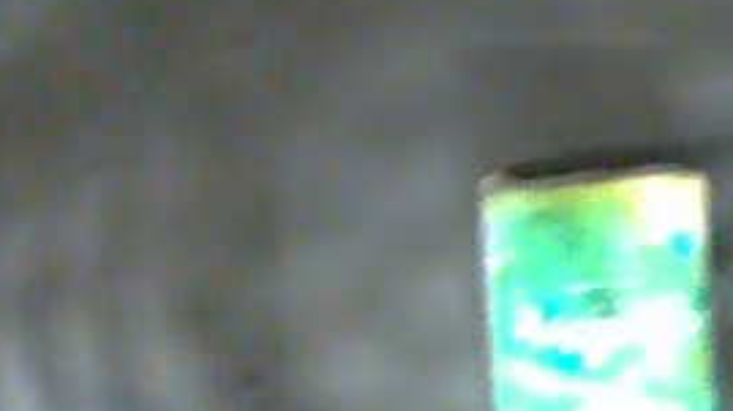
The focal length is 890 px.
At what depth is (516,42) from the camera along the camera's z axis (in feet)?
0.700

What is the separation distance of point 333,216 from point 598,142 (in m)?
0.069

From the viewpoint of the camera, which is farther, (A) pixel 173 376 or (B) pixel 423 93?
(A) pixel 173 376

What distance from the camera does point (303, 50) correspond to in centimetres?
22.4

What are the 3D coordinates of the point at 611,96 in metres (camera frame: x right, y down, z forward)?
(0.060, -0.027, 0.211)

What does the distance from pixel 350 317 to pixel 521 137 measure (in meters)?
0.064

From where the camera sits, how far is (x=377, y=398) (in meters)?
0.233

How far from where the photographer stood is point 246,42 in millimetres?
226

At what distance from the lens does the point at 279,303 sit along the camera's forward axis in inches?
9.21

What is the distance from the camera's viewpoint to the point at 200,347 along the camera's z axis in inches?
9.43

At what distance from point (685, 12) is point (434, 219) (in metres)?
0.079

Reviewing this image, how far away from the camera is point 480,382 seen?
227 mm

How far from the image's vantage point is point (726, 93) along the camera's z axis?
206mm

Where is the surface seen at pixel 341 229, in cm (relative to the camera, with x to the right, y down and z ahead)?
(-0.5, 0.6, 22.8)

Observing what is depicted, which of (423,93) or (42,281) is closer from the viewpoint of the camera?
(423,93)

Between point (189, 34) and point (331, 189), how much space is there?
0.051m
